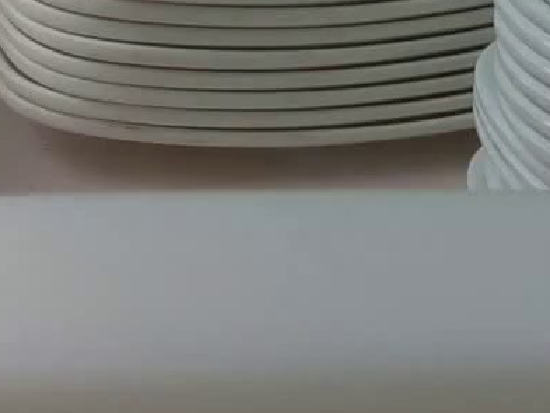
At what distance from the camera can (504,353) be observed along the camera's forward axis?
5.35 inches

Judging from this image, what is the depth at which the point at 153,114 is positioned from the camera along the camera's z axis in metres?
0.37

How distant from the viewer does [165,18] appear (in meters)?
0.35

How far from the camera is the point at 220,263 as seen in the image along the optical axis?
5.74 inches

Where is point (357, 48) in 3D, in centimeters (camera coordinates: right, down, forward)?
(2.3, -4.5, 36.0)

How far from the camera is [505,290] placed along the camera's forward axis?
141 millimetres

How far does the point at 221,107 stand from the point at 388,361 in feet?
0.79

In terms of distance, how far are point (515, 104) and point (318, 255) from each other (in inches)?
6.38

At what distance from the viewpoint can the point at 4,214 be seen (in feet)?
0.50

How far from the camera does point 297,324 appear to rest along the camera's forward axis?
0.457ft

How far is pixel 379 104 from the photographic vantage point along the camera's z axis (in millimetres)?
373

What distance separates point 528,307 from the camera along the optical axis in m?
0.14

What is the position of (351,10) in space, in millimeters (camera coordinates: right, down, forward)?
(21, -55, 352)

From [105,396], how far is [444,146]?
274 millimetres

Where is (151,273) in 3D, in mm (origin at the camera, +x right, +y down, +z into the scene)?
(-14, 7, 145)
